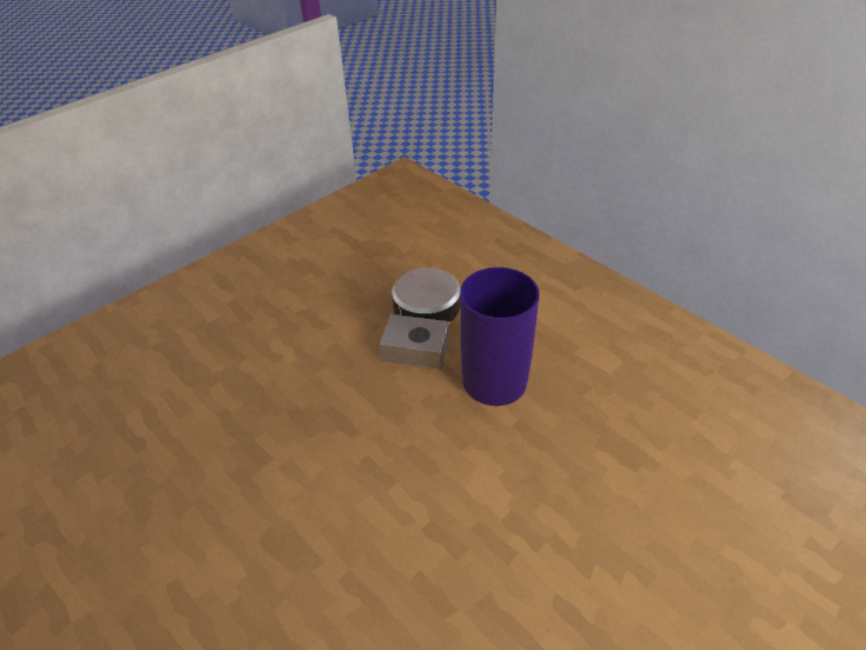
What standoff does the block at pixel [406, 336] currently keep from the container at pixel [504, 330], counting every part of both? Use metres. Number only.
0.027

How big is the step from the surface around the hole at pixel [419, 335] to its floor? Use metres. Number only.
0.014

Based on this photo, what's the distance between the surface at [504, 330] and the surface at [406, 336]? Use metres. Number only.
0.161

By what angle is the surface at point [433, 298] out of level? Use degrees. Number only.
0

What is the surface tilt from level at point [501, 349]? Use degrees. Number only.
89

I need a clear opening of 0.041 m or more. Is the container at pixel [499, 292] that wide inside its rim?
Yes

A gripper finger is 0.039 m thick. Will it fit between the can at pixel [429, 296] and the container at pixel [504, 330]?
Yes

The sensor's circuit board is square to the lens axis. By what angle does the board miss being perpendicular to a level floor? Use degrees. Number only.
44

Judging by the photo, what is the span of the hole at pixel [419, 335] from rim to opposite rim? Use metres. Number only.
0.026

